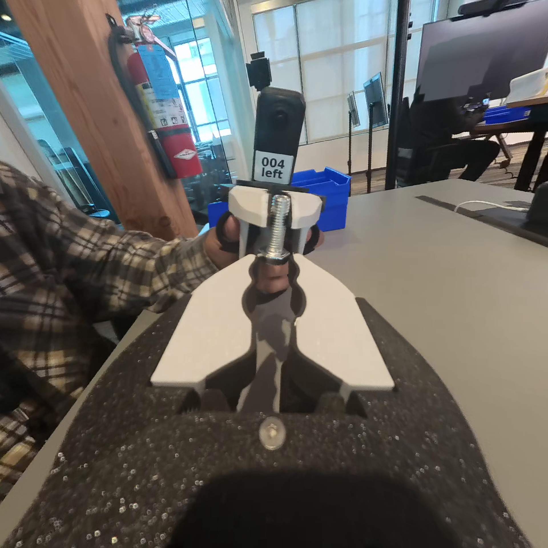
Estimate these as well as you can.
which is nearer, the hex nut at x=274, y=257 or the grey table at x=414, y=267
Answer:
That's the hex nut.
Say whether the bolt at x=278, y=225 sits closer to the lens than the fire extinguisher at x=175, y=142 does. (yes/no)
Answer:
Yes
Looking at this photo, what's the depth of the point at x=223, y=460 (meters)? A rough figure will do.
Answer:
Roughly 0.05 meters from the viewpoint.
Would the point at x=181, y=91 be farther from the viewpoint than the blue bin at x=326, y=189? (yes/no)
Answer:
Yes
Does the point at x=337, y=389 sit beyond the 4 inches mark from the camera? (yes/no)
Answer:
No
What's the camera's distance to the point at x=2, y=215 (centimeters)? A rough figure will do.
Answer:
I'd estimate 29 centimeters.
